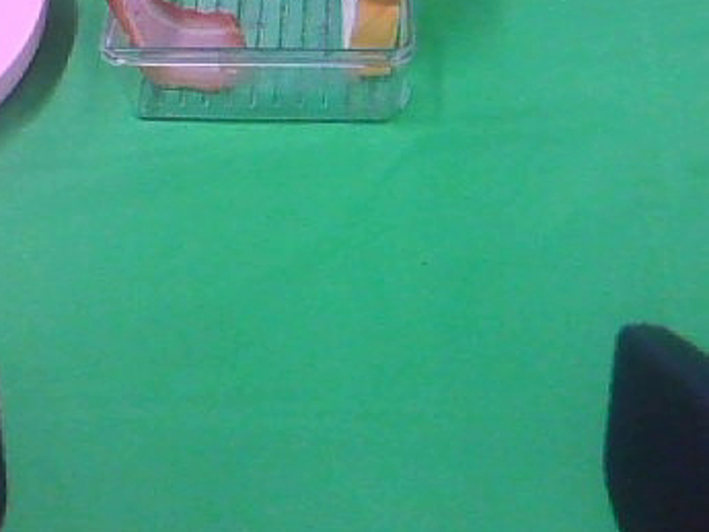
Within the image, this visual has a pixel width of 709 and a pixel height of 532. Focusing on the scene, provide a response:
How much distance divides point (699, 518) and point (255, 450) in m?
0.280

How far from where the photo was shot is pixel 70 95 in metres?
0.464

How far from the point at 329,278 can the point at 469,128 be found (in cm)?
9.9

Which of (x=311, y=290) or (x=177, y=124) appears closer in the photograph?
(x=311, y=290)

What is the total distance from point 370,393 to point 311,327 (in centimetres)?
3.5

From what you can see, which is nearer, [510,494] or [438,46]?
[510,494]

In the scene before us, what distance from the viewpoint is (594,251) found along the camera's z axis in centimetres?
41.9

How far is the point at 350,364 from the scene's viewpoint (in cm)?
39.1

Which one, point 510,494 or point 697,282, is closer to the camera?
point 510,494

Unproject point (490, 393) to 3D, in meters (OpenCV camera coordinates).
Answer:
(0.049, 0.045, 0.385)

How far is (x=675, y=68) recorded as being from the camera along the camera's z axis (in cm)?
47.3

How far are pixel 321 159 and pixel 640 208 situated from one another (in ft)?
0.436

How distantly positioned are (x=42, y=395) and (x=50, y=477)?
32mm

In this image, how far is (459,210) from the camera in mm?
429

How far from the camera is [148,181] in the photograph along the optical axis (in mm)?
437

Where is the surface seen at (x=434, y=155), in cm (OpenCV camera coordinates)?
(3.5, -4.8, 44.5)

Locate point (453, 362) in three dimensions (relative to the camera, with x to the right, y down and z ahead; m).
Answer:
(0.036, 0.035, 0.391)

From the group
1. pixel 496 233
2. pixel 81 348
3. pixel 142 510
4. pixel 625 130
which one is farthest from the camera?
pixel 625 130

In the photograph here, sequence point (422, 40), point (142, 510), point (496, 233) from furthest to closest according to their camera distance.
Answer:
point (422, 40) > point (496, 233) > point (142, 510)

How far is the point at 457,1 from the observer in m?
0.498

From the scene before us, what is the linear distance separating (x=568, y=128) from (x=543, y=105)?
0.016m

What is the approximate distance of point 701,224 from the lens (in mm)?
426

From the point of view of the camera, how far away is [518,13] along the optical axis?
0.493 m
